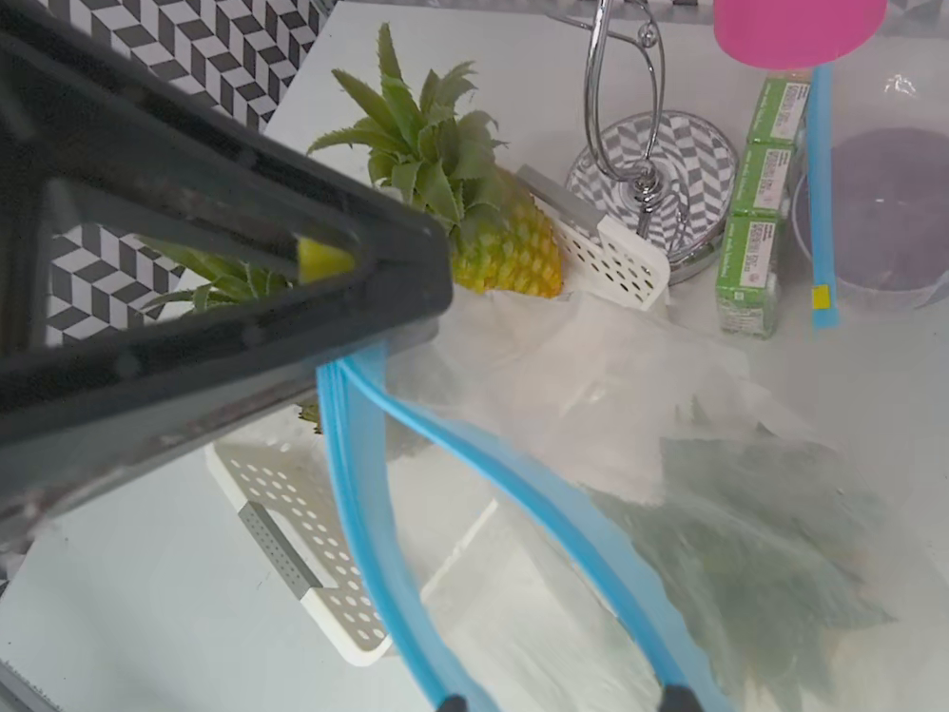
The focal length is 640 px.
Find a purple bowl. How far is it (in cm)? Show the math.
Location: (895, 210)
Edges: (913, 127), (917, 289)
Size in pixels = sqrt((917 - 913)**2 + (289 - 127)**2) = 162 px
Physical size ~ 9.8 cm
Distance from the camera = focal length * physical size / size in pixels = 640 * 9.8 / 162 = 38.7 cm
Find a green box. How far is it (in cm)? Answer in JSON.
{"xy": [757, 210], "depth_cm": 41.1}
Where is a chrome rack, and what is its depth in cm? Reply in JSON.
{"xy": [648, 179], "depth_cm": 48.2}
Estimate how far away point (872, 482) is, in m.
0.37
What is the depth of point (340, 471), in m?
0.10
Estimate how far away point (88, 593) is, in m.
0.55
